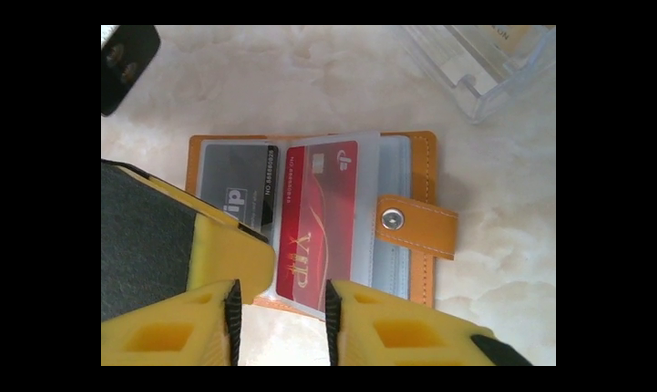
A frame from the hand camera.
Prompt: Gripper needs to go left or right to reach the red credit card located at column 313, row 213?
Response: right

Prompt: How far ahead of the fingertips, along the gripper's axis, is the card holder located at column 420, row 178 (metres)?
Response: about 0.090 m

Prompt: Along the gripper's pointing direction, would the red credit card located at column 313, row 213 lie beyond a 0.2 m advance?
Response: no

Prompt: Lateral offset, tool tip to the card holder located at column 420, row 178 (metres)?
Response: right 0.070 m

